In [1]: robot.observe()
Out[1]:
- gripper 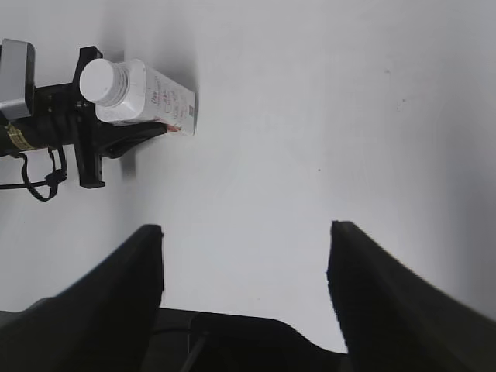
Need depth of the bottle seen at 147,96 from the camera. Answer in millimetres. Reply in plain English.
The bottle seen at 147,96 is at a depth of 353 millimeters.

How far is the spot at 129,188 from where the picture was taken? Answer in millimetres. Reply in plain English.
The spot at 129,188 appears at a camera distance of 469 millimeters.

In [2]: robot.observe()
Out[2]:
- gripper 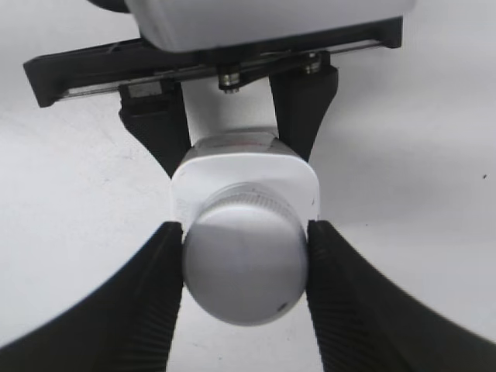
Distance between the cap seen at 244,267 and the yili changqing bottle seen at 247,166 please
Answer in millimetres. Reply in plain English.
The yili changqing bottle seen at 247,166 lies at a distance from the cap seen at 244,267 of about 40 millimeters.

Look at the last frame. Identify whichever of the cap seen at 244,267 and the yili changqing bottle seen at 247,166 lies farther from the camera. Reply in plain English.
Between the cap seen at 244,267 and the yili changqing bottle seen at 247,166, the more distant from the lens is the yili changqing bottle.

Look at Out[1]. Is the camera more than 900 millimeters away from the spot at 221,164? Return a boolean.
false

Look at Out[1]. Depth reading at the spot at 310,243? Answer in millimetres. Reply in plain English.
By my estimate, the spot at 310,243 is 382 millimeters from the camera.

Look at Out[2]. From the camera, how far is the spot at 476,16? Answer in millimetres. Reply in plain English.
The spot at 476,16 lies at roughly 223 millimeters from the camera.

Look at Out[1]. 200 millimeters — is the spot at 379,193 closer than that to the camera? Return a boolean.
false

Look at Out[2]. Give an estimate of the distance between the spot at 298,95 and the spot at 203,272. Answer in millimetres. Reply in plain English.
As the crow flies, the spot at 298,95 to the spot at 203,272 is 88 millimeters.

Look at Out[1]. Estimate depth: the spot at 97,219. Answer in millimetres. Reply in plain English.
Relative to the camera, the spot at 97,219 sits at a depth of 483 millimeters.

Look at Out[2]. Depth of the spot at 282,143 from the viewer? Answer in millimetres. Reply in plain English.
The spot at 282,143 is at a depth of 173 millimeters.

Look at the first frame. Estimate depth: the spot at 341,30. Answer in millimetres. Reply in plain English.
Seen from the camera, the spot at 341,30 lies at a depth of 386 millimeters.

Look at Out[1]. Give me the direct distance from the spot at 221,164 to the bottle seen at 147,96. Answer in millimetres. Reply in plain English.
A string stretched from the spot at 221,164 to the bottle seen at 147,96 would measure 114 millimeters.

